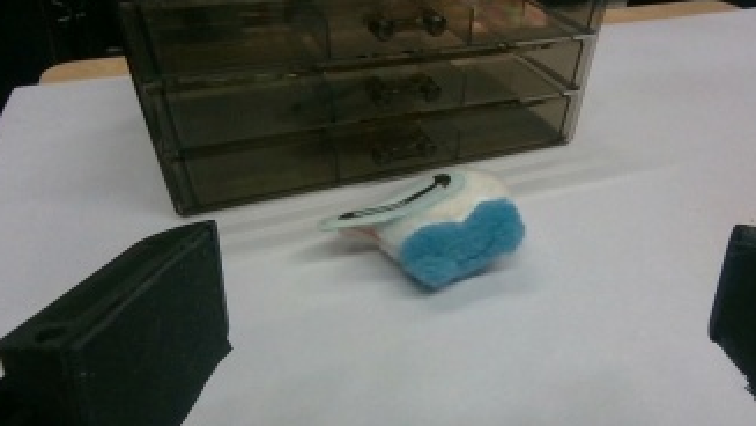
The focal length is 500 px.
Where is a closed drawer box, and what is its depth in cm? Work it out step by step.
Position in the image: (357, 72)
Endpoints: (132, 79), (586, 79)
Size in the image = 586 - 132 = 454 px
Physical size ≈ 23.6 cm
Distance = focal length × physical size / size in the image = 500 × 23.6 / 454 = 26.0 cm
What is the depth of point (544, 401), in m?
0.180
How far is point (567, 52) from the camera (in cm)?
28.0
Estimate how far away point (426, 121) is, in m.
0.271
